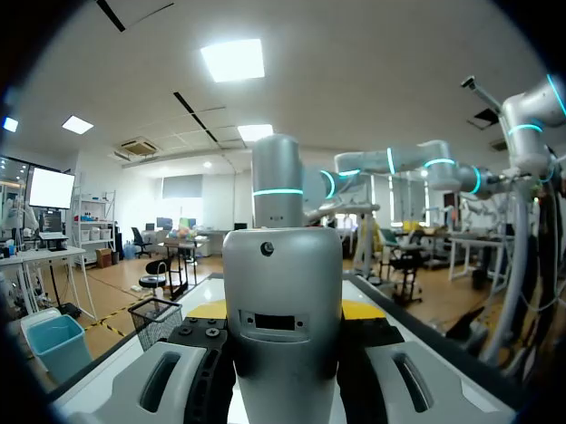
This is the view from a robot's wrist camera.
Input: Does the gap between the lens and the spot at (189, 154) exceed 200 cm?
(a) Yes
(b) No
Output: a
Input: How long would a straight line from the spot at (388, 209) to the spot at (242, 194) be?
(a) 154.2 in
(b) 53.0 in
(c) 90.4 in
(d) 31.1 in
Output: a
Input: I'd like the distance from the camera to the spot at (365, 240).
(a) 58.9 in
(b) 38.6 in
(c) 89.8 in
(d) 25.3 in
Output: c
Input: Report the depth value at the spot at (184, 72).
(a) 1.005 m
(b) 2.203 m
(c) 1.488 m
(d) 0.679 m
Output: c
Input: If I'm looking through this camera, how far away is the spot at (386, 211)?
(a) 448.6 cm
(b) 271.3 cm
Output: a
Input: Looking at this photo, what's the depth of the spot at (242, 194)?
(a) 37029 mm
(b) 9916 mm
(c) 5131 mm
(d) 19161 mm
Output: c
